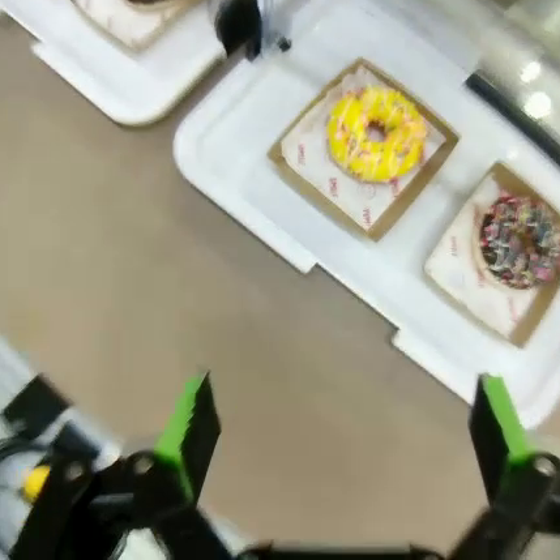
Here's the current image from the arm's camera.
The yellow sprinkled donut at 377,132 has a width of 9 cm.
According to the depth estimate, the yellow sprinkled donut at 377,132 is 44 cm from the camera.
